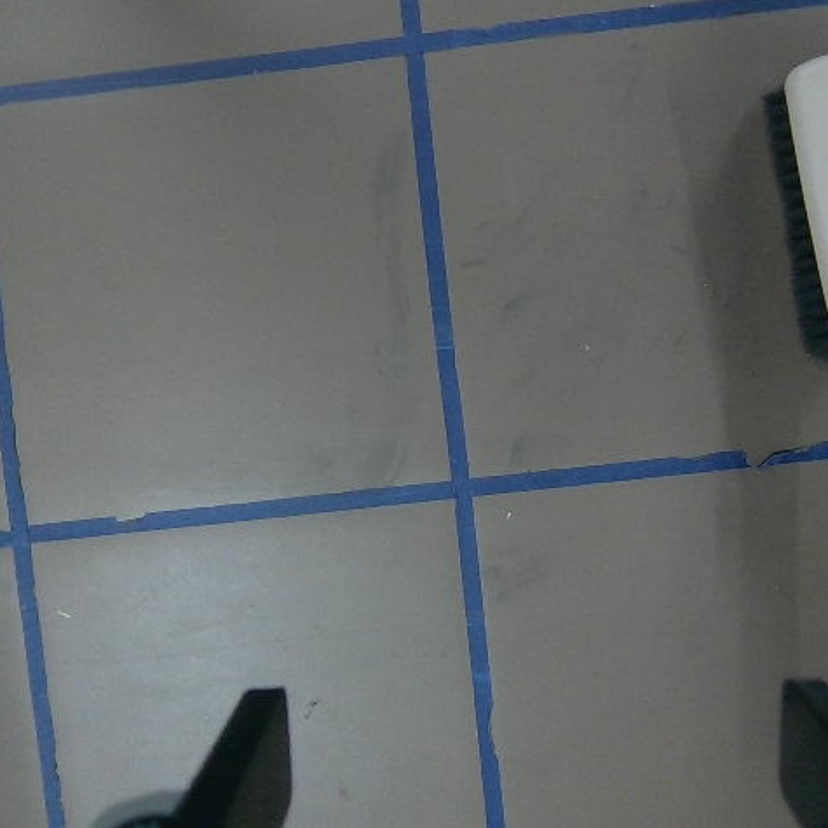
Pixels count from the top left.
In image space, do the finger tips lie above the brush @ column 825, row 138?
No.

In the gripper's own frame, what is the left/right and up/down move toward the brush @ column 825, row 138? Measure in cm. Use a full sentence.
Aligning the claw with the brush @ column 825, row 138 in gripper coordinates takes 15.3cm to the right and 16.5cm up.

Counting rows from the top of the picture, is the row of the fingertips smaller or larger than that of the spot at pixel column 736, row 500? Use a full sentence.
The row number is larger for the fingertips.

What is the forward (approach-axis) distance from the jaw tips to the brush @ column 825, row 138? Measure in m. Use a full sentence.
To be level with the brush @ column 825, row 138, the gripper must still advance 0.232m.

